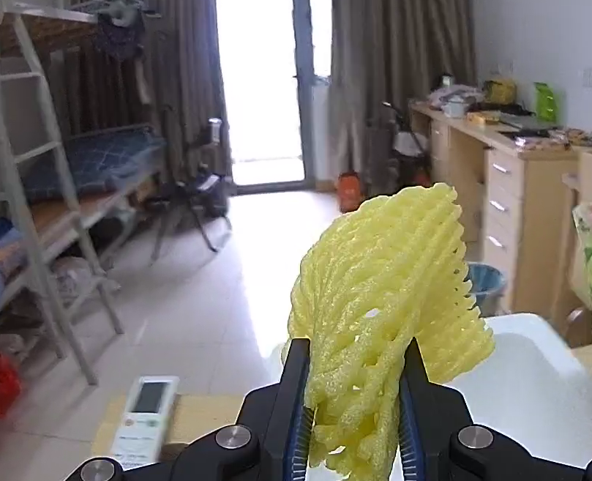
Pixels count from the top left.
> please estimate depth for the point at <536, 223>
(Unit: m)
Estimated at 1.508 metres.
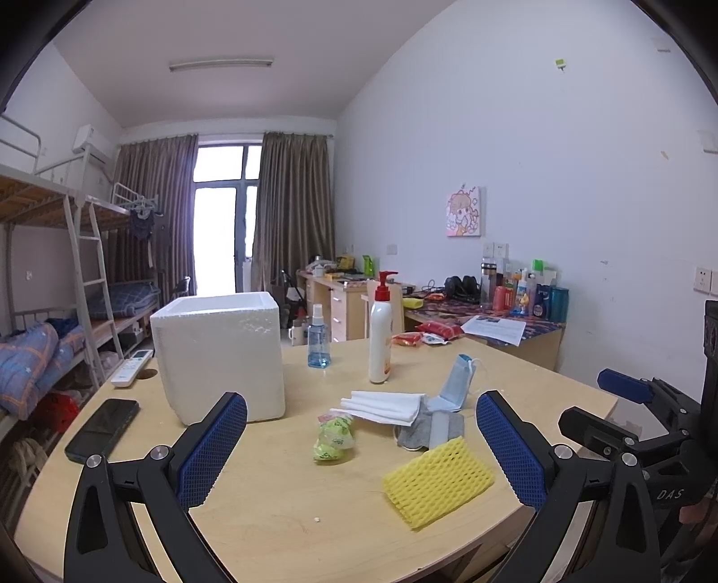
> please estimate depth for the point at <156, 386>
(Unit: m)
Estimated at 0.401 metres.
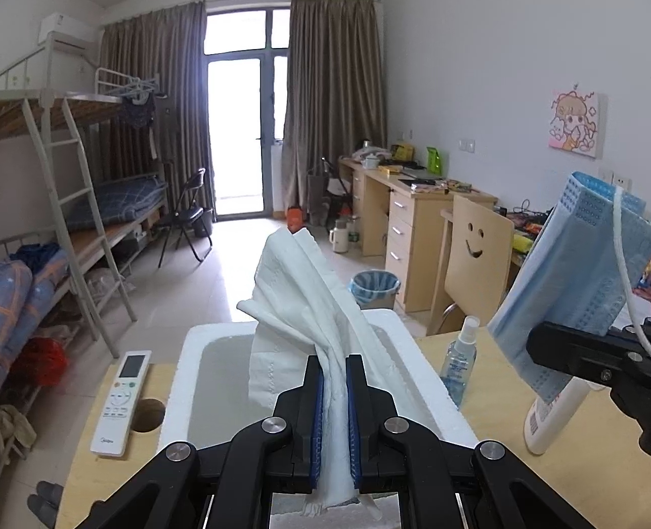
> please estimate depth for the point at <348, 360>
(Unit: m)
Estimated at 0.112 metres.
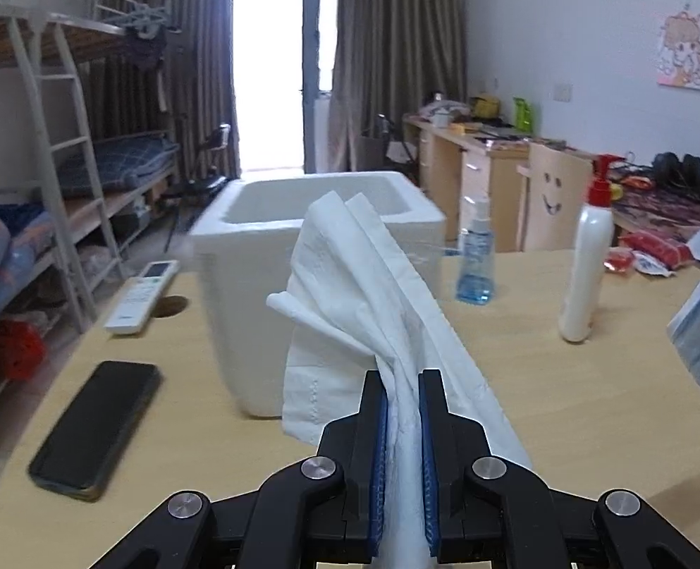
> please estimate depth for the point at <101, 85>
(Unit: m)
Estimated at 3.120 metres.
